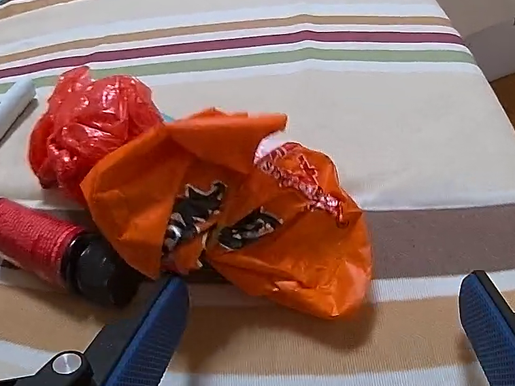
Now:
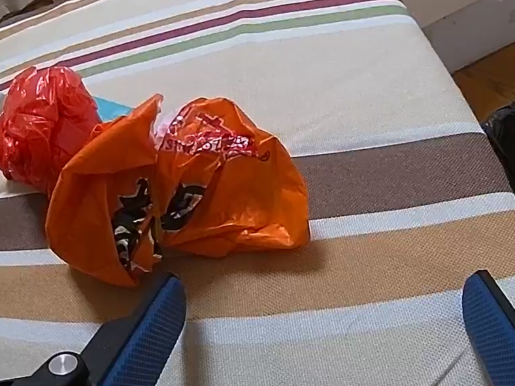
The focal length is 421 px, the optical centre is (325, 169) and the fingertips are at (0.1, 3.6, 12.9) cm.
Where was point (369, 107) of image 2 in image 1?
[443, 163]
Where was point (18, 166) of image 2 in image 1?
[71, 183]
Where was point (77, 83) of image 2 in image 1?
[149, 98]
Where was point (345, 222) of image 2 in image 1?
[413, 284]
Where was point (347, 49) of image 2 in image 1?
[419, 95]
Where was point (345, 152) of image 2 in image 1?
[419, 210]
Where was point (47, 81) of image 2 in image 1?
[117, 91]
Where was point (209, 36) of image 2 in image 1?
[271, 54]
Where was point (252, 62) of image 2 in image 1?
[319, 93]
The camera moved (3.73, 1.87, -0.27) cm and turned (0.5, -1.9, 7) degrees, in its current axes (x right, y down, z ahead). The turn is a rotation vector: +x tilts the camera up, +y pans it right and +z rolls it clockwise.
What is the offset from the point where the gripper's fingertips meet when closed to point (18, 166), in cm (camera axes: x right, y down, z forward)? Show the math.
In image 1: (71, 183)
Lens distortion: too large to triangulate
Depth by eye ≈ 13.5 cm
Right of the camera ≈ -12.2 cm
Down from the camera ≈ -0.1 cm
Offset = (right, down, depth) - fingertips = (-12.2, -0.1, 13.5) - (0.1, 3.6, 12.9) = (-12.3, -3.7, 0.6) cm
Would closing now pinch that exact spot? no
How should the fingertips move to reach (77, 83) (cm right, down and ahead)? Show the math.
In image 1: (149, 98)
Lens distortion: too large to triangulate
Depth by eye ≈ 15.0 cm
Right of the camera ≈ -10.3 cm
Down from the camera ≈ -3.5 cm
Offset = (right, down, depth) - fingertips = (-10.3, -3.5, 15.0) - (0.1, 3.6, 12.9) = (-10.4, -7.1, 2.1) cm
Would closing now pinch that exact spot? no
